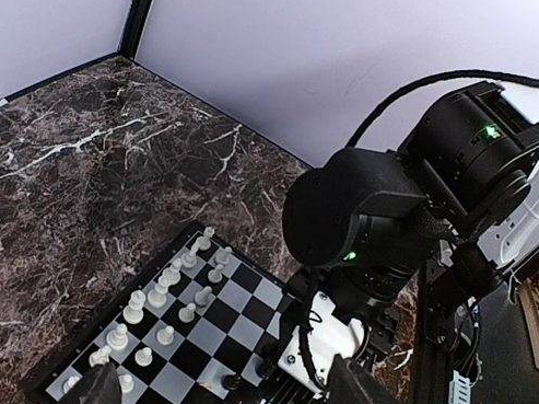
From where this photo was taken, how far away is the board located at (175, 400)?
29.3 centimetres
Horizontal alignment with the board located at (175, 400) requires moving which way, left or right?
Left
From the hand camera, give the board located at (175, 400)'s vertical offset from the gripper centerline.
Down: 20.8 centimetres
